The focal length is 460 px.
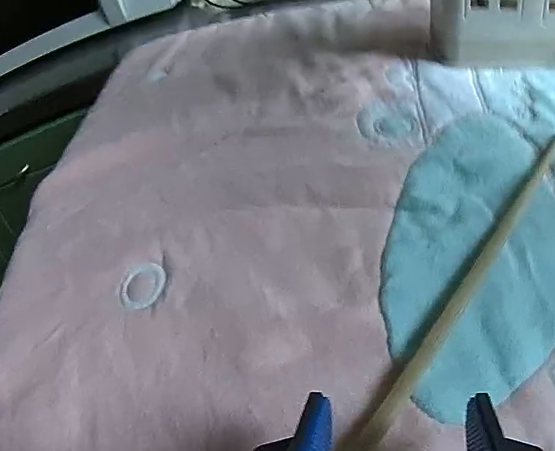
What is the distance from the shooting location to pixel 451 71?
31.3 centimetres

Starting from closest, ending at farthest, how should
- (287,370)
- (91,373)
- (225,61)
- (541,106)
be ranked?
(287,370) → (91,373) → (541,106) → (225,61)

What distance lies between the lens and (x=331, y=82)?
32.4cm

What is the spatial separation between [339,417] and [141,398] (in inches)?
3.17

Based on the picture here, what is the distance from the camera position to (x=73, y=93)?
573 mm

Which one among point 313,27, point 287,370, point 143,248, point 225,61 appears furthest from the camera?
point 313,27

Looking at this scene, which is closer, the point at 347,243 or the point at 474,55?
the point at 347,243

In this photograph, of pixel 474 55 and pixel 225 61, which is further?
pixel 225 61

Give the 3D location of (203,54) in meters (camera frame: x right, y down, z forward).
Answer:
(-0.080, -0.168, 0.432)

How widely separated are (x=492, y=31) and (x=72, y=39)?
668mm

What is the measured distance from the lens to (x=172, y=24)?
62.5cm

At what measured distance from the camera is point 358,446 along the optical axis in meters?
0.14

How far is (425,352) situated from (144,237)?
15.7 cm

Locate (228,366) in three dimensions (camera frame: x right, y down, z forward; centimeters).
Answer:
(-2.1, 5.3, 17.1)

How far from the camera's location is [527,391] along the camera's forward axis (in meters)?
0.13

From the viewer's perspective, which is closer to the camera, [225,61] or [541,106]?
[541,106]

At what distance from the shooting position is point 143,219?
0.25m

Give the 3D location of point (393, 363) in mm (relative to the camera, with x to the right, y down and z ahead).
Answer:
(41, 49, 156)

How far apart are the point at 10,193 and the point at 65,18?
11.42 inches

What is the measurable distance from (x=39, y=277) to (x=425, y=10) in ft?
1.40

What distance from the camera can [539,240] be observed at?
0.18 meters

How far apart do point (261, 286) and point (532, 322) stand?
0.11 meters

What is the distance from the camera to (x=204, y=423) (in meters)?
0.16
